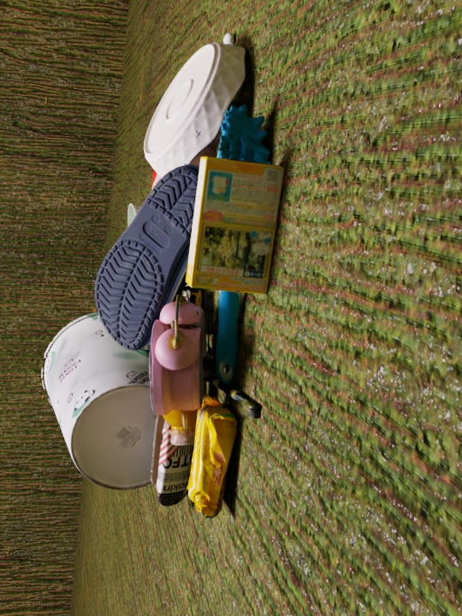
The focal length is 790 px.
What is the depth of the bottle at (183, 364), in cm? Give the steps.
Opposite edges: (178, 304), (178, 445)
Real span across the view ~ 19.2 cm
Span in pixels = 445 - 304 = 141 px
Distance from the camera = focal length * real span / span in pixels = 790 * 19.2 / 141 = 107.6 cm
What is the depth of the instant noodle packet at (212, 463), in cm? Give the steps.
Opposite edges: (220, 403), (199, 512)
Real span across the view ~ 13.5 cm
Span in pixels = sqrt((220 - 199)**2 + (512 - 403)**2) = 111 px
Distance from the camera = focal length * real span / span in pixels = 790 * 13.5 / 111 = 96.1 cm
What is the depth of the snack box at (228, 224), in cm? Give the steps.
Opposite edges: (242, 161), (227, 291)
Real span across the view ~ 14.1 cm
Span in pixels = sqrt((242 - 227)**2 + (291 - 161)**2) = 131 px
Distance from the camera = focal length * real span / span in pixels = 790 * 14.1 / 131 = 85.0 cm
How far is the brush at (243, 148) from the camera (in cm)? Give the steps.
Opposite edges: (237, 107), (232, 382)
Real span across the view ~ 32.2 cm
Span in pixels = sqrt((237 - 232)**2 + (382 - 107)**2) = 275 px
Distance from the camera = focal length * real span / span in pixels = 790 * 32.2 / 275 = 92.5 cm
